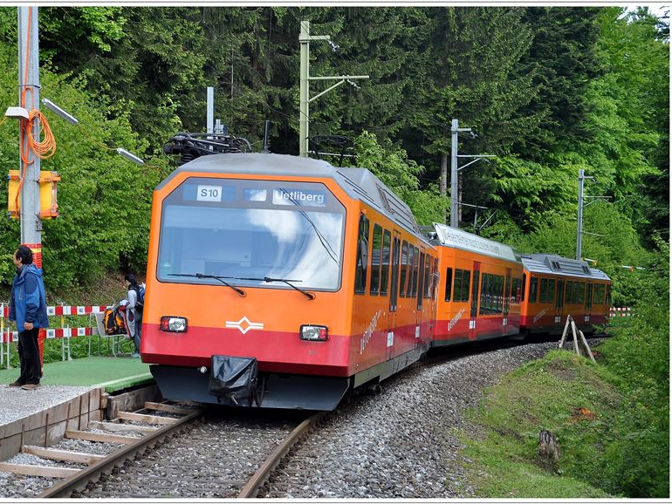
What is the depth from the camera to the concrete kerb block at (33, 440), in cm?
998.4
